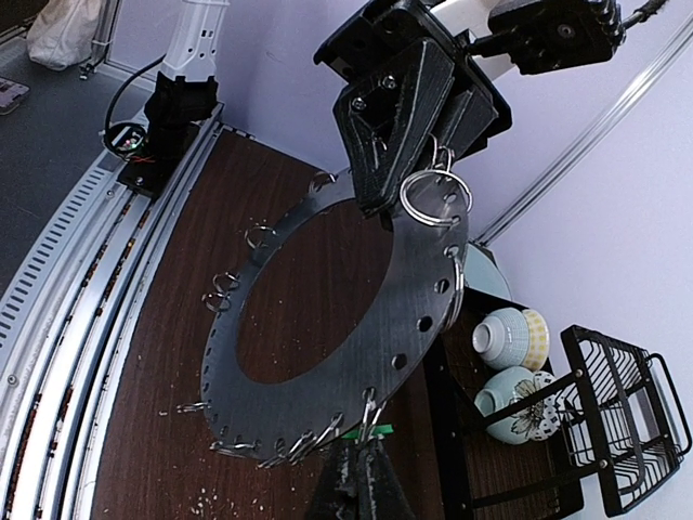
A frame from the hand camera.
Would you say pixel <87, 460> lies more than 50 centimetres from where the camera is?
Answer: nope
